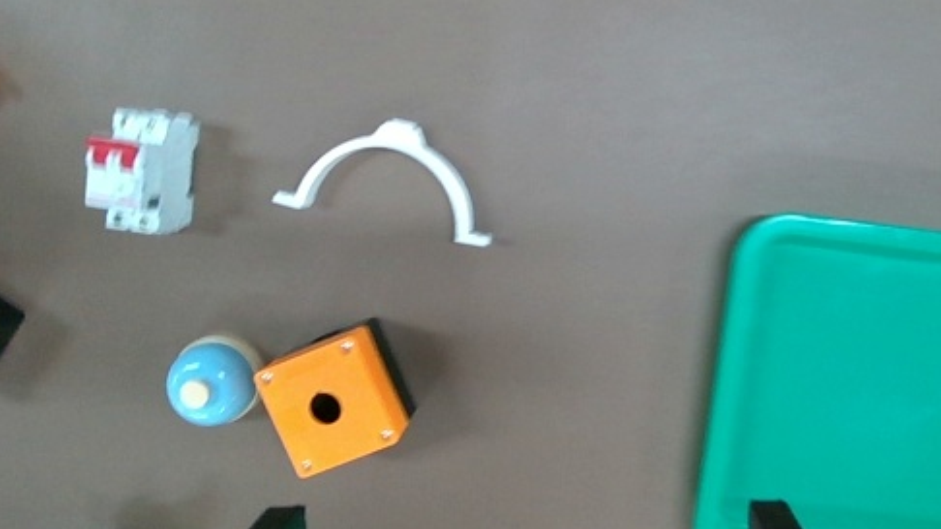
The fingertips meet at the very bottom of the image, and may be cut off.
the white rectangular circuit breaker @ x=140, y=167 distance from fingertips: 419 millimetres.
